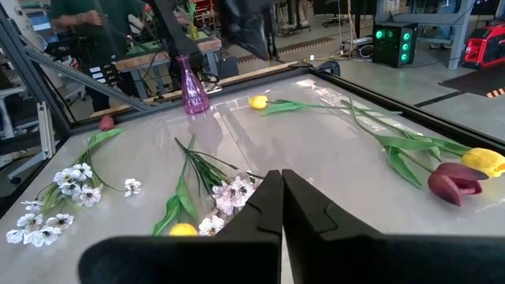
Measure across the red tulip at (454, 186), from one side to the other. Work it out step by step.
Actual size ~ 4.3 cm
Edge pixels: (447, 201), (464, 166)
Size in the image = sqrt((464 - 447)**2 + (201 - 166)**2) = 39 px
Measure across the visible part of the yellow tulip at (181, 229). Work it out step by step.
Actual size ~ 2.7 cm
Edge pixels: (170, 229), (196, 229)
Size in the image = 196 - 170 = 26 px
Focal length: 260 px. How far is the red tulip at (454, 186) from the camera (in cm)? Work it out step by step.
Distance from the camera = focal length * actual size / size in the image = 260 * 4.3 / 39 = 28.7 cm
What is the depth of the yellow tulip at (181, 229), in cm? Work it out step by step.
Distance from the camera = focal length * actual size / size in the image = 260 * 2.7 / 26 = 27.0 cm
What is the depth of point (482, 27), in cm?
252.9
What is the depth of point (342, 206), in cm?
30.6
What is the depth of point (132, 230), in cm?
33.4
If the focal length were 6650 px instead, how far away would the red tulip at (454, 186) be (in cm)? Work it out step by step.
Distance from the camera = focal length * actual size / size in the image = 6650 * 4.3 / 39 = 733.2 cm
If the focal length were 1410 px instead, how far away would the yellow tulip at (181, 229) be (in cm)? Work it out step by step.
Distance from the camera = focal length * actual size / size in the image = 1410 * 2.7 / 26 = 146.4 cm
